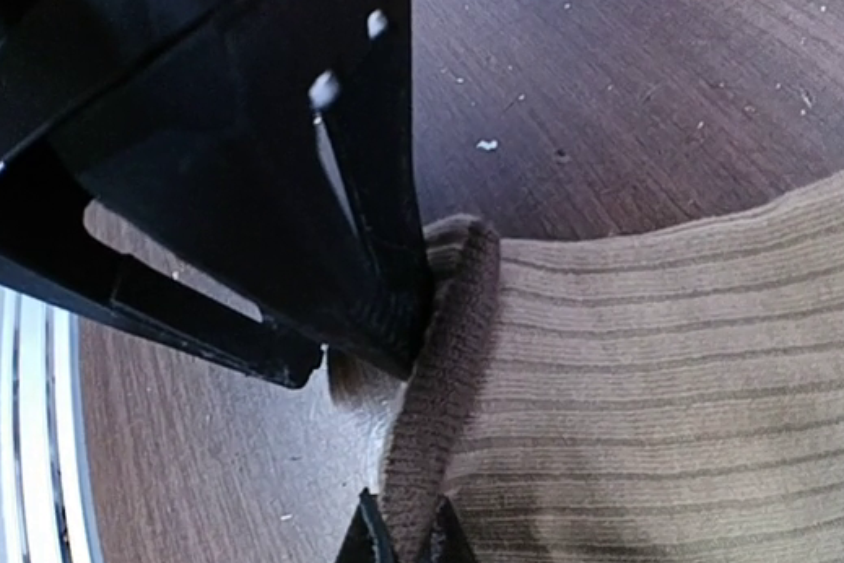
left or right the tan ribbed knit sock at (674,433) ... Right.
